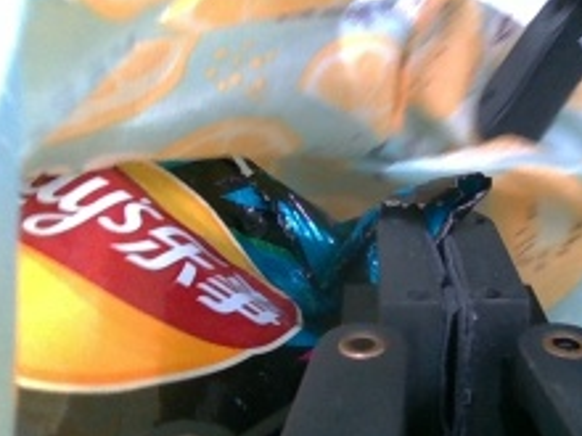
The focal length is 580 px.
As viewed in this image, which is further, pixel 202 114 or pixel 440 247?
pixel 202 114

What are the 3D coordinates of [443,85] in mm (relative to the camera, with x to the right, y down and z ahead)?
(40, -35, 146)

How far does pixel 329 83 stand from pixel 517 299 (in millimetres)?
78

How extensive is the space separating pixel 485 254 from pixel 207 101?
0.232 feet

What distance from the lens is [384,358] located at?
0.229 ft

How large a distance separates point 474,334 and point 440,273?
0.014m

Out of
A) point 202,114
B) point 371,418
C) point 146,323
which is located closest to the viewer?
point 371,418

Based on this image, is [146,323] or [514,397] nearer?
[514,397]

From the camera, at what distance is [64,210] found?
0.104m

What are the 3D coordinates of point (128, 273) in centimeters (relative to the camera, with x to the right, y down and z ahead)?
(-2.6, 0.9, 10.0)

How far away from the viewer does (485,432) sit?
80 millimetres

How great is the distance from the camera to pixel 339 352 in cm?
7.2

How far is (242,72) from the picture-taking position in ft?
0.432

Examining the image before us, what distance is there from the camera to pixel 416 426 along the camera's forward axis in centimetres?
8.0

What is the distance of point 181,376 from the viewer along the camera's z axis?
0.309ft

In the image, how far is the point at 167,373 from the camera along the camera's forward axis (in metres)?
0.094
